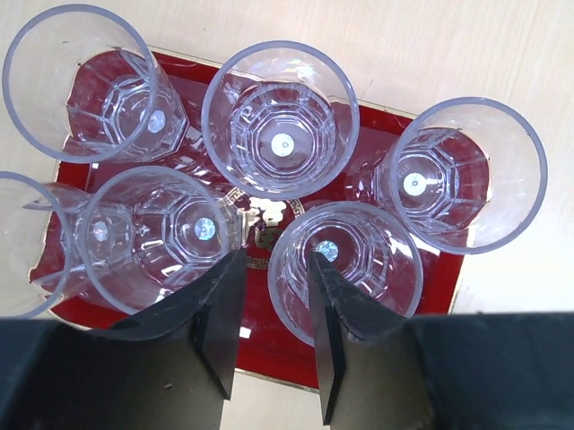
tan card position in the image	No tan card in this image.
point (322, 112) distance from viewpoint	18.5 cm.
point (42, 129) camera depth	15.2 cm.
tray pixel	(191, 81)
